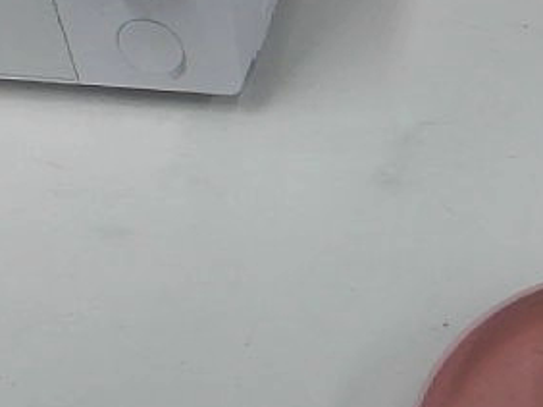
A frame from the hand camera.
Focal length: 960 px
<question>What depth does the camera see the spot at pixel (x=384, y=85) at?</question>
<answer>56.1 centimeters</answer>
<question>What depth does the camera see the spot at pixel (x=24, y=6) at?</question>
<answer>52.4 centimeters</answer>
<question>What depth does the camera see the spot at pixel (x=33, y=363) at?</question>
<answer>44.5 centimeters</answer>
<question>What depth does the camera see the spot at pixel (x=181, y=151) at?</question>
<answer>53.5 centimeters</answer>
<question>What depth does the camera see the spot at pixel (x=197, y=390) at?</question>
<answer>42.6 centimeters</answer>
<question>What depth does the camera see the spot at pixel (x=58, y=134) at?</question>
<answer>55.4 centimeters</answer>
